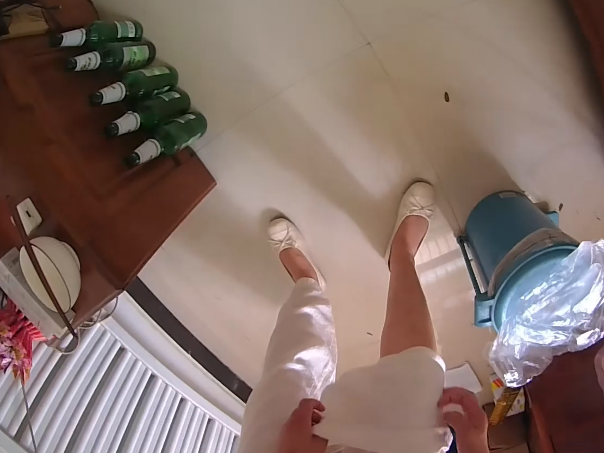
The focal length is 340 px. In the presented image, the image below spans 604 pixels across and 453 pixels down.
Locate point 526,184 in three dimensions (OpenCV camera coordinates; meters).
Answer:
(0.566, -0.123, 0.711)

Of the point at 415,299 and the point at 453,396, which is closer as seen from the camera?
the point at 453,396

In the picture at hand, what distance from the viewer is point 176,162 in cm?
72.8

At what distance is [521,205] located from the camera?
66.7 centimetres

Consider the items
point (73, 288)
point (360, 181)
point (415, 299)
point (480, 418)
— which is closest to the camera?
point (480, 418)

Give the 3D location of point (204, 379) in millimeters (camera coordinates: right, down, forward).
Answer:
(-358, 534, 1067)

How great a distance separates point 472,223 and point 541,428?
683 mm

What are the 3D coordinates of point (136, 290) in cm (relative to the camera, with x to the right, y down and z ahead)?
(-55.1, 19.6, 99.6)

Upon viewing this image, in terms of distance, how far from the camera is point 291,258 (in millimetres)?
854

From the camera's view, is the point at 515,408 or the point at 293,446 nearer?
the point at 293,446

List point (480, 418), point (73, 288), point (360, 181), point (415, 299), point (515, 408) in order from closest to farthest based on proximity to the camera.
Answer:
1. point (480, 418)
2. point (73, 288)
3. point (415, 299)
4. point (360, 181)
5. point (515, 408)

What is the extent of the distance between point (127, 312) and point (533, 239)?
3.590ft

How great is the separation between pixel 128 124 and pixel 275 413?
603 mm

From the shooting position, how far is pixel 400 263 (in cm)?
73.3

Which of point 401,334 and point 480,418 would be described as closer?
point 480,418

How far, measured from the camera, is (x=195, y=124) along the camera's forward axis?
72.7 cm

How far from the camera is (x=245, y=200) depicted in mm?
877

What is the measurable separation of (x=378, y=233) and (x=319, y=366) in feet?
1.196

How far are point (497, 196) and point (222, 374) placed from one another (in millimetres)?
1121

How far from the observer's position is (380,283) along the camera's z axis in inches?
36.12

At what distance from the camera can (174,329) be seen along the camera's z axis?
1081mm

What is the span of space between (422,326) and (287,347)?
0.923ft

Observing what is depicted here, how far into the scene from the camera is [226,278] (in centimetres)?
115.9
